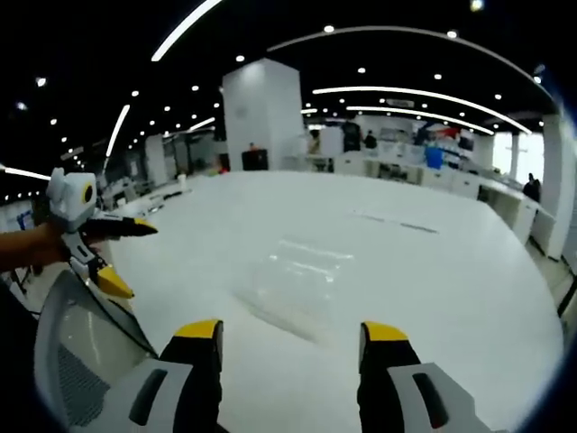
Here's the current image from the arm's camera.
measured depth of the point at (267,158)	272.9 cm
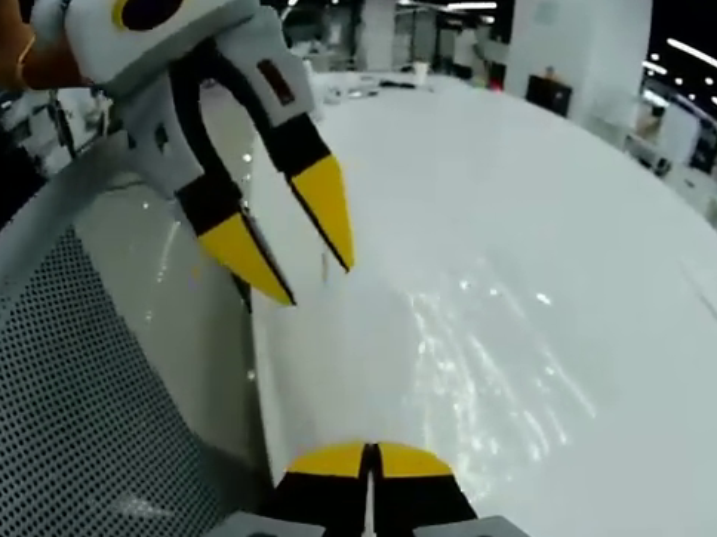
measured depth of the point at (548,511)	10.7 cm
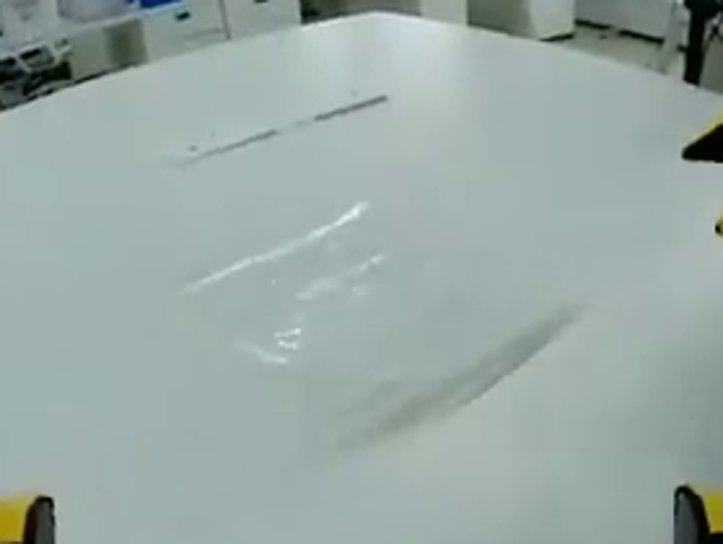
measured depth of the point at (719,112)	65.0 cm
